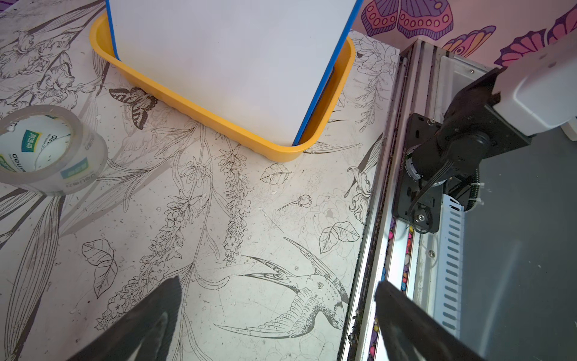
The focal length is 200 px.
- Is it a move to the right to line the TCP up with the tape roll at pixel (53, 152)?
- no
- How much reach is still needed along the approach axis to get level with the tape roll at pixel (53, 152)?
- around 21.1 cm
